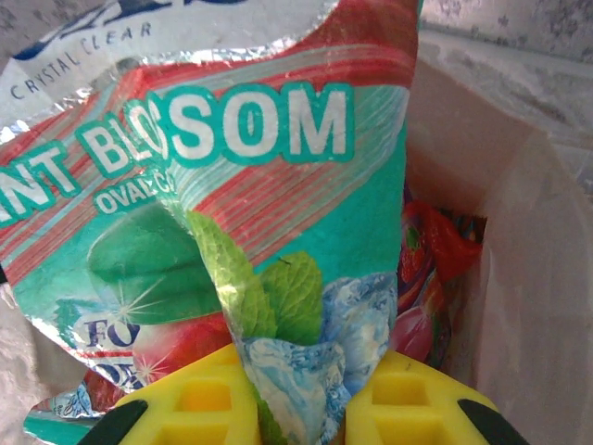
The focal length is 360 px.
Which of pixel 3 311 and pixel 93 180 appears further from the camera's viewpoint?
pixel 3 311

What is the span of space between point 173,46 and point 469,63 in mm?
436

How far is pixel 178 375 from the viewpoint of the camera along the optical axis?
69mm

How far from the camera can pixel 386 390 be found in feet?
0.222

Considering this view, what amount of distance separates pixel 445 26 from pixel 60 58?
48.0cm

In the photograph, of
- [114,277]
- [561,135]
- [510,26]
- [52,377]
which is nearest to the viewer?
[114,277]

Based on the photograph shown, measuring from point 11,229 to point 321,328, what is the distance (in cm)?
6.8

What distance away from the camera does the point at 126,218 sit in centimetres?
7.7

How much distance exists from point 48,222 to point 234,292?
45mm

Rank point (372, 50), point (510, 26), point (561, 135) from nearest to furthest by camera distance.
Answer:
point (372, 50) < point (561, 135) < point (510, 26)

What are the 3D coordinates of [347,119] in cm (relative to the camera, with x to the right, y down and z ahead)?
(0.8, -1.7, 5.8)

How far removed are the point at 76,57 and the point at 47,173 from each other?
0.079 feet

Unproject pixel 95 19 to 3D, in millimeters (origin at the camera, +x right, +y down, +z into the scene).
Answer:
(-34, -34, 60)

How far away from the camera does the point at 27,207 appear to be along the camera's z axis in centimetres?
7.4

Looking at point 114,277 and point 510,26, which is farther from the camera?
point 510,26

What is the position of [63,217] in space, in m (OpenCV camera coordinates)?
(-0.049, -0.001, 0.076)

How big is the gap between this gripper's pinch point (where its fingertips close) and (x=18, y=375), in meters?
0.524

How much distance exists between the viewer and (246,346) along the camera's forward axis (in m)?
0.063

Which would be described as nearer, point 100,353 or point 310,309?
point 310,309

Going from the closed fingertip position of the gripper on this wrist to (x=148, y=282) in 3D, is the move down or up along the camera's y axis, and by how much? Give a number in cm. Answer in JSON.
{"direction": "up", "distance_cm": 2.2}

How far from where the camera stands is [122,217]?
7.7 cm

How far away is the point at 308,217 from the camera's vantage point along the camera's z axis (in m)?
0.061

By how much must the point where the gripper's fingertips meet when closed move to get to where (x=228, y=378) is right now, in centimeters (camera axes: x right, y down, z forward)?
(-1.5, -0.5, -2.3)

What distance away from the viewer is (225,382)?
6.9 cm

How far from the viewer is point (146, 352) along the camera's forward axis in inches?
3.45

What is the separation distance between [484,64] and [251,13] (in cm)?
43.1

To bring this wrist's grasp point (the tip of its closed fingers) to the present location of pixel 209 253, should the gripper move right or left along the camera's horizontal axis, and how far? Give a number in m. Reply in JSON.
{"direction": "left", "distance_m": 0.017}
